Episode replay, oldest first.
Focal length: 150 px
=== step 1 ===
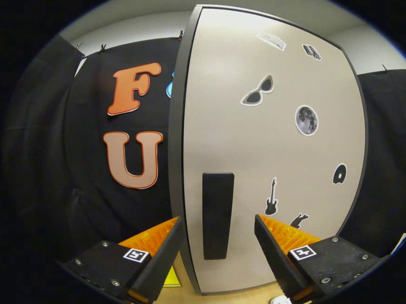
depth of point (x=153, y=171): 68 cm
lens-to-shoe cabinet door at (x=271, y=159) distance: 18 cm
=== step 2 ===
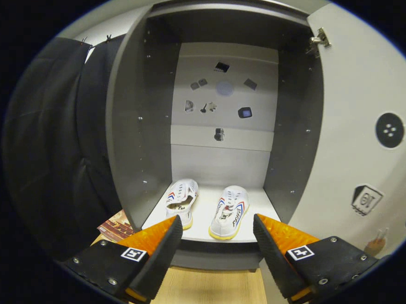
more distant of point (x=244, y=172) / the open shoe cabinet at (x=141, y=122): point (x=244, y=172)
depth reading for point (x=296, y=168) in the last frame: 30 cm
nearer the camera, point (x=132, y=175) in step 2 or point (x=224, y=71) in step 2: point (x=132, y=175) in step 2
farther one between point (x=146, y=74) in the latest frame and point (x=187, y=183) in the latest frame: point (x=187, y=183) in the latest frame
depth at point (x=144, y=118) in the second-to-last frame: 69 cm
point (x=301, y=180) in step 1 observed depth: 18 cm
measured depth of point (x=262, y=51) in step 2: 40 cm
